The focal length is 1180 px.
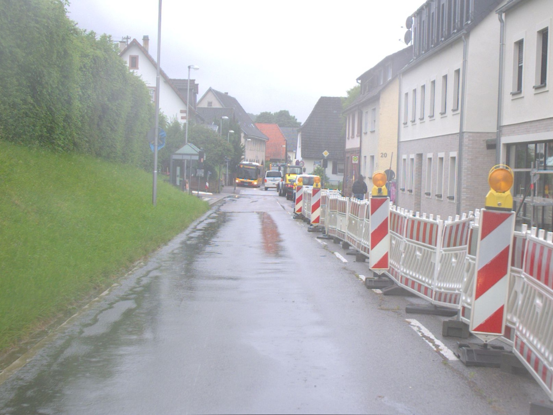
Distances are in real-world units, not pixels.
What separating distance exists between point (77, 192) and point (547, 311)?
15.7 meters

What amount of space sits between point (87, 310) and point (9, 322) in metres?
3.17

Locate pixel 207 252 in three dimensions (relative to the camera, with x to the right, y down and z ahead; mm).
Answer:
(-990, 641, 16906)

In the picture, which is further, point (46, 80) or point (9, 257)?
point (46, 80)

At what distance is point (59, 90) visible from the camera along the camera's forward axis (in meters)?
32.6

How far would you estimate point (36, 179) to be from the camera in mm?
21141

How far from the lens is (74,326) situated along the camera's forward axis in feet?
40.9

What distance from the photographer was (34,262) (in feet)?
47.0

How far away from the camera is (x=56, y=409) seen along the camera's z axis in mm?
7757

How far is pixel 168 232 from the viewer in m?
27.7

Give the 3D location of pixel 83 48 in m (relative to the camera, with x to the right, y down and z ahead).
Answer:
(-5.70, -4.66, 34.98)

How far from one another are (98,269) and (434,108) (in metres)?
32.9

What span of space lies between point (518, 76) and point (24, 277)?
68.5ft

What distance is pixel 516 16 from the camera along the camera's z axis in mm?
36706

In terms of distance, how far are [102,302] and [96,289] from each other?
84cm

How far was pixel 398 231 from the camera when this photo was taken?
16873mm

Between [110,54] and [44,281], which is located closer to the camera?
[44,281]

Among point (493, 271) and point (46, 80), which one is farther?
point (46, 80)

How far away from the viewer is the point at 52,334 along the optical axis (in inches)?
449

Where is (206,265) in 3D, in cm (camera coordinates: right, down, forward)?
(-99, 81, 1682)

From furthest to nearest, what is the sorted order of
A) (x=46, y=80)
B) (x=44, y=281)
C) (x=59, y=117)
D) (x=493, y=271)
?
(x=59, y=117), (x=46, y=80), (x=44, y=281), (x=493, y=271)

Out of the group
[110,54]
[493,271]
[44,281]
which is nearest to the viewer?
[493,271]

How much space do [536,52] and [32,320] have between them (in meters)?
20.4
